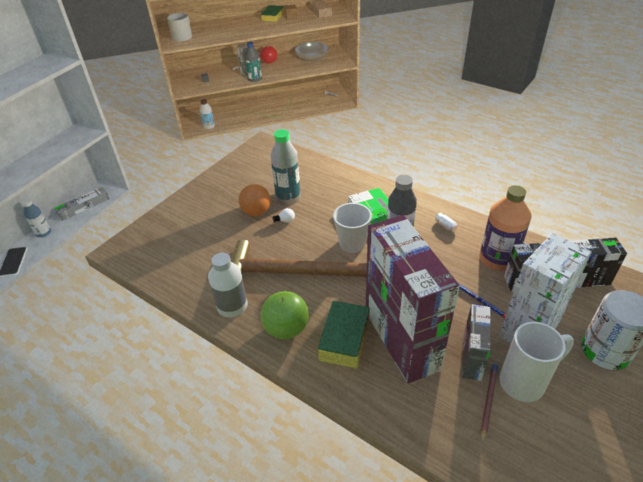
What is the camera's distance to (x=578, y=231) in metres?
1.892

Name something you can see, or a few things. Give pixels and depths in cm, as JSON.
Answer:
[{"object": "pencil", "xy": [482, 301], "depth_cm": 89.9}, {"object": "hammer", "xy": [293, 264], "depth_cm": 95.7}, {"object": "plug", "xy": [446, 222], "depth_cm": 103.1}, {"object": "cup", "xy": [352, 218], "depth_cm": 101.6}]

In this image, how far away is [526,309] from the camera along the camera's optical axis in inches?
30.53

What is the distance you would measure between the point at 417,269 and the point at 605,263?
1.321 feet

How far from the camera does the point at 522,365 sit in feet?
2.364

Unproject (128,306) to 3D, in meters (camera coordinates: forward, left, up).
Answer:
(1.719, 0.641, -0.217)

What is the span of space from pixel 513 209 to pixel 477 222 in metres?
0.179

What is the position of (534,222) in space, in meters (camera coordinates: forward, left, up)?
(1.938, -0.798, 0.071)

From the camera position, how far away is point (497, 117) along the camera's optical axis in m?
2.477

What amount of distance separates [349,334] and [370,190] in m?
0.379

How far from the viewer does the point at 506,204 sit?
2.899 ft

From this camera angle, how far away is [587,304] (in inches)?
35.22

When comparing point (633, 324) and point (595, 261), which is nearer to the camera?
point (633, 324)

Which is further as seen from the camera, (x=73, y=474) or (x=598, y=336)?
(x=73, y=474)

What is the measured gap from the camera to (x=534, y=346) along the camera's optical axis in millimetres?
775

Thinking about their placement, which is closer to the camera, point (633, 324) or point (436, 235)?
point (633, 324)

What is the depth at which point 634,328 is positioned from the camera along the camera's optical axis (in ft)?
2.386

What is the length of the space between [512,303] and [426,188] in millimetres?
1361
